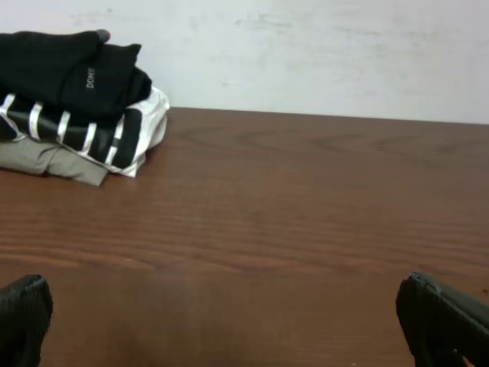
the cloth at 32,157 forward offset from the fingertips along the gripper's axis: 28.8 centimetres
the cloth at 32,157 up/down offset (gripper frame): 9.9 centimetres down
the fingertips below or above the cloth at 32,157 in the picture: below
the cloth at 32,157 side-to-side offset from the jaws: 20.9 centimetres to the left
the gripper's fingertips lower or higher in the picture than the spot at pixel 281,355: higher
